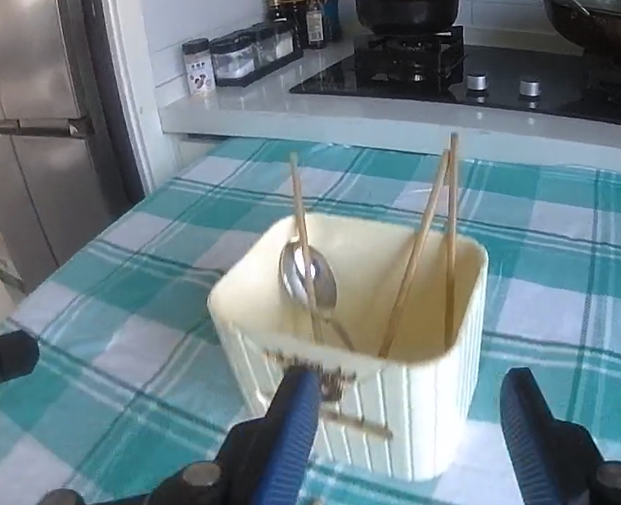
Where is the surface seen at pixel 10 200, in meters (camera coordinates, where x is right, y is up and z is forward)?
(-0.990, 0.160, 1.423)

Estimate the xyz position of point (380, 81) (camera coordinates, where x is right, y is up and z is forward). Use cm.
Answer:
(12.1, 31.0, 87.2)

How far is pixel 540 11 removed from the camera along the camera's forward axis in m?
0.991

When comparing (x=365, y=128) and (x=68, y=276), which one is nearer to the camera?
(x=68, y=276)

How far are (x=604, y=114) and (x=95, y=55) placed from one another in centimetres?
89.6

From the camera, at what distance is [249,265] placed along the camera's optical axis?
0.350 m

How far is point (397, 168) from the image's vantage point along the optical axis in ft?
2.283

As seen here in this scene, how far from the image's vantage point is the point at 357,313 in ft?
1.323

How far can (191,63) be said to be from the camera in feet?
2.972

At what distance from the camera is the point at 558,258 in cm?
48.8

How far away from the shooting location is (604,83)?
0.722 meters

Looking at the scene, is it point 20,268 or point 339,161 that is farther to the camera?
point 20,268

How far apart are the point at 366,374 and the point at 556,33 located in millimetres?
1082

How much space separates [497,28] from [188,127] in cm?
75.2

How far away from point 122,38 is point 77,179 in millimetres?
426

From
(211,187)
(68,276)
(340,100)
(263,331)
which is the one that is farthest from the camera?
(340,100)

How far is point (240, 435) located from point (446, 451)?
0.255m

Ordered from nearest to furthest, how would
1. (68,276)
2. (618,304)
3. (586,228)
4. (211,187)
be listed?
(618,304) < (586,228) < (68,276) < (211,187)

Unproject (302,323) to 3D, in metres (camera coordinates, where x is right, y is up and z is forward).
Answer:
(-0.007, -0.054, 0.384)

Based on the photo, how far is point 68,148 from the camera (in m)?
1.063

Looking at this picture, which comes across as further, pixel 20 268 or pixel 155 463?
pixel 20 268

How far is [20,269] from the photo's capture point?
1.696 meters

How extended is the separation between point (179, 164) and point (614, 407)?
35.26 inches
